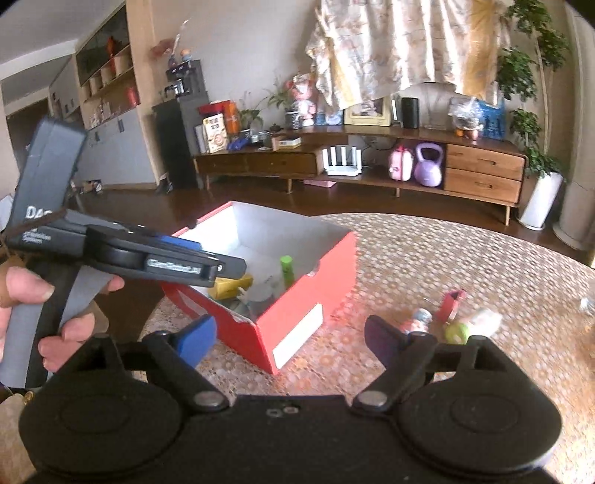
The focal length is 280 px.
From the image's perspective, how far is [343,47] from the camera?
1418mm

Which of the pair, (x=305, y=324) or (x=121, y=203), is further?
(x=121, y=203)

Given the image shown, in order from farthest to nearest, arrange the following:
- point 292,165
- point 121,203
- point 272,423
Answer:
point 121,203 > point 292,165 > point 272,423

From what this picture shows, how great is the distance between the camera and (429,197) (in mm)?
1718

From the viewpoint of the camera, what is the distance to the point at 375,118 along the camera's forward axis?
5.440ft

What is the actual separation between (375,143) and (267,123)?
0.885 meters

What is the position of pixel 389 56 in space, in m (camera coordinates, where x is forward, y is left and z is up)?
(1.299, -0.589, 1.199)

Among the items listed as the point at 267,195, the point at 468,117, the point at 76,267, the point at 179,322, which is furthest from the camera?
the point at 267,195

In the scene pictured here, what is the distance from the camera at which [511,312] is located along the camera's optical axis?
1.089 feet

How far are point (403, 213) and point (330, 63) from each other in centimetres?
110.1

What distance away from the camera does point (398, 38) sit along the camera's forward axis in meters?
1.196

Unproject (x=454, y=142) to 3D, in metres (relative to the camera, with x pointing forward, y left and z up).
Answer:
(1.265, -0.903, 0.616)

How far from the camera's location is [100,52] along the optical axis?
2027 millimetres

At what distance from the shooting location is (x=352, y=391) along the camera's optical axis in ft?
0.963

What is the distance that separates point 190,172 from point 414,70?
2.006 metres

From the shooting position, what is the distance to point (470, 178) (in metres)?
1.313

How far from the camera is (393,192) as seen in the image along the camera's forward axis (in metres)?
1.847

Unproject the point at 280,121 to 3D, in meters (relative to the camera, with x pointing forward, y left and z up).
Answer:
(2.008, 0.094, 1.035)

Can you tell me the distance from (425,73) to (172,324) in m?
1.755

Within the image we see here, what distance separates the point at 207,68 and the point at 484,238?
8.230 feet

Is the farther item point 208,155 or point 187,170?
point 187,170

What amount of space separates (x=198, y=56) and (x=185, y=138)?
0.827 meters

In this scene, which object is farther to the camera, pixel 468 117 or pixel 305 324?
pixel 468 117
